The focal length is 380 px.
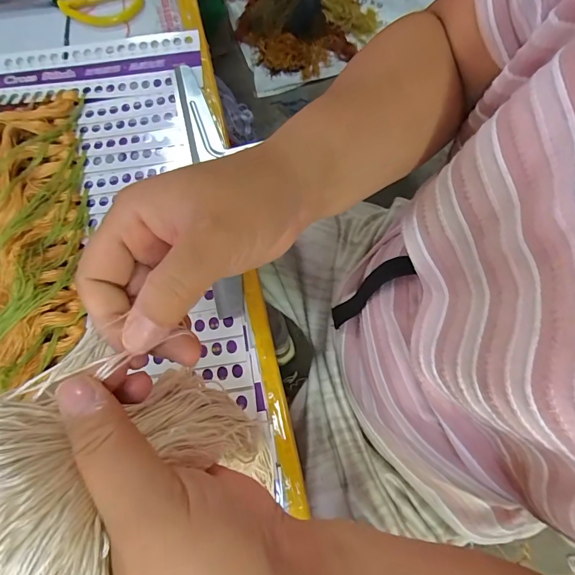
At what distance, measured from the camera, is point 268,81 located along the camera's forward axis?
1144mm

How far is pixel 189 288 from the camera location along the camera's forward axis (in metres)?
0.149

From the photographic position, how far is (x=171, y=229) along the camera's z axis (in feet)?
0.537

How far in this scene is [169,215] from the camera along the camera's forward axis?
0.524 ft

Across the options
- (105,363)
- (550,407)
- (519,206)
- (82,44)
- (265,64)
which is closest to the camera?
(105,363)

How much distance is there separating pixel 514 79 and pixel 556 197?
0.093 m

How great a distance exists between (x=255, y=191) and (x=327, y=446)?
364 mm

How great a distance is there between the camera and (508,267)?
0.231 meters

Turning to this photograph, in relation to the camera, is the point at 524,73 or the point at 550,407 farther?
the point at 524,73

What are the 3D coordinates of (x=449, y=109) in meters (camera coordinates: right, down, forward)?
(0.115, -0.128, 0.280)

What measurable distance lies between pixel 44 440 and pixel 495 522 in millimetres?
376

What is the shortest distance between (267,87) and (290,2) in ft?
0.786

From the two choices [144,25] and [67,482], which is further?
[144,25]

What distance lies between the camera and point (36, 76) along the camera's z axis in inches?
16.48

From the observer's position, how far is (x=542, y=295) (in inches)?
8.26

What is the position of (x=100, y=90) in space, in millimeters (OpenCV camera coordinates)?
(-214, -226, 415)

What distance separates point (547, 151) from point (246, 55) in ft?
3.983

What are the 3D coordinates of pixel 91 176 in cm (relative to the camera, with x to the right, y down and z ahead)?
(-20.9, -11.8, 38.7)

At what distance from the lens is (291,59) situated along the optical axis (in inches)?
44.63

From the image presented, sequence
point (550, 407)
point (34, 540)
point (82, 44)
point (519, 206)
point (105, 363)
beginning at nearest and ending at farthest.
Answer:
1. point (34, 540)
2. point (105, 363)
3. point (550, 407)
4. point (519, 206)
5. point (82, 44)

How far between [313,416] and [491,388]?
271 millimetres

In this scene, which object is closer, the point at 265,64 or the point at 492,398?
the point at 492,398

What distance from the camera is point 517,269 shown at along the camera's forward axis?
0.225 m
